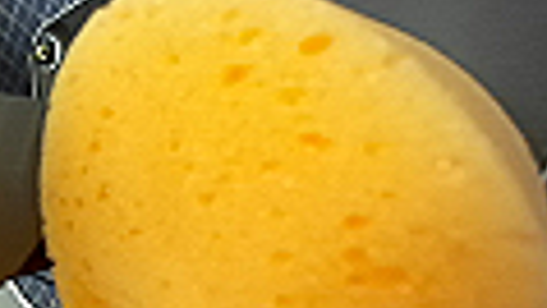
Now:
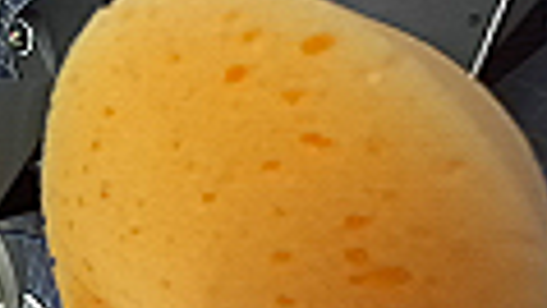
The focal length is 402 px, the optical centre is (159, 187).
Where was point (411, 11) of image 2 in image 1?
[489, 75]
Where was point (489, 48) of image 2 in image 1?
out of view
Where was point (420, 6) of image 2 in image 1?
[501, 71]
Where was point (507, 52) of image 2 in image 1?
out of view
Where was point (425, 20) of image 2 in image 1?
[505, 87]
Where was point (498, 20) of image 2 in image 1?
out of view
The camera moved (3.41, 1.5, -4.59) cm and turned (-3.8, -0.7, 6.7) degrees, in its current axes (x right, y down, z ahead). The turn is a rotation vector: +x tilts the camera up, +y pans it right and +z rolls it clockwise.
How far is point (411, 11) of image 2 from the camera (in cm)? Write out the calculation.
In image 1: (489, 75)
Lens distortion: small
Without the rotation = (489, 75) rotated by (3.8, 0.7, -6.7) degrees = (488, 5)
Parallax in x = 488 − 411 = 77 px
Pixels from centre = 488 − 159 = 329 px
Depth = (focal length × move right − pixels from centre × move ahead) / parallax = (402 × 3.41 − 329 × (-4.59)) / 77 = (1370.82 − (-1510.11)) / 77 = 2880.93 / 77 = 37.4 cm
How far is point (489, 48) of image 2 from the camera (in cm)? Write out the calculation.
In image 1: out of view, so can't triangulate
Depth ≈ 34.5 cm
